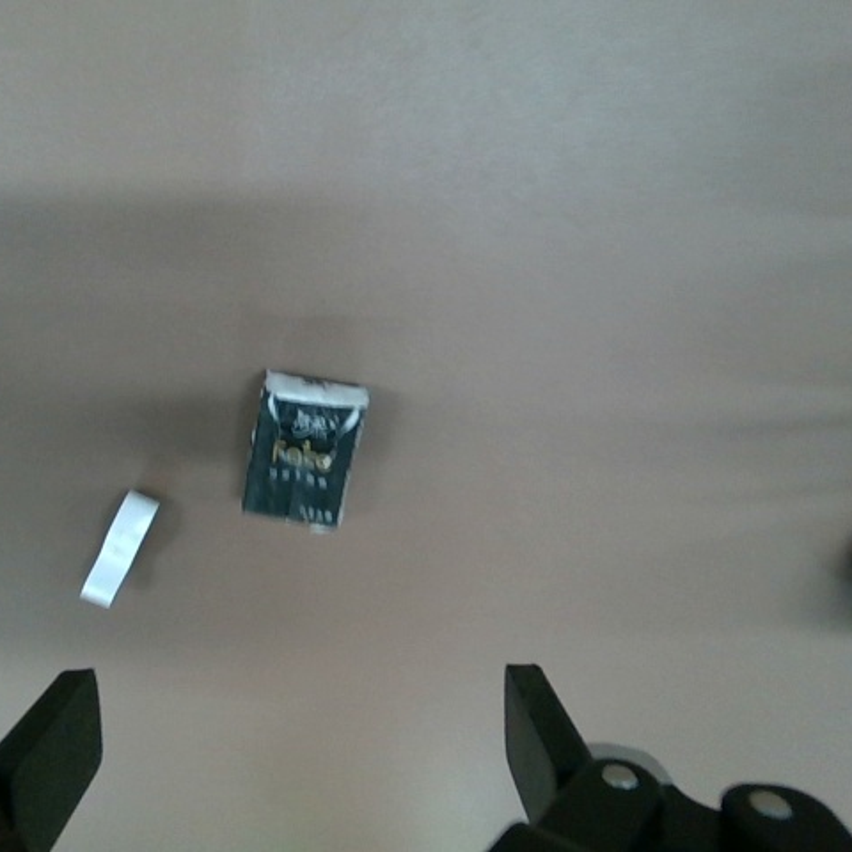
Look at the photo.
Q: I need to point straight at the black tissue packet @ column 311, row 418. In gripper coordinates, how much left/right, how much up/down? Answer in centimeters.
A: left 0.6 and up 4.4
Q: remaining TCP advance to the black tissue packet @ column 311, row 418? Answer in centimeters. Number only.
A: 18.1
